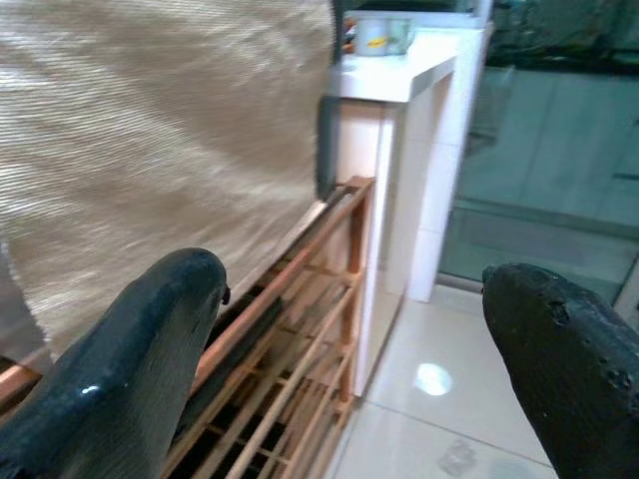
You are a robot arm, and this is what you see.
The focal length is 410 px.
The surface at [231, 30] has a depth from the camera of 0.273 metres.
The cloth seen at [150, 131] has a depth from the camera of 0.233 metres.
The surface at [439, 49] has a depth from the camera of 1.011 metres.
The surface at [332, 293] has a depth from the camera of 0.748 metres.
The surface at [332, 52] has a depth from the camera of 0.446 metres.
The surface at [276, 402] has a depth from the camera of 0.514 metres.
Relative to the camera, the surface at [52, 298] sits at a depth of 0.210 metres.
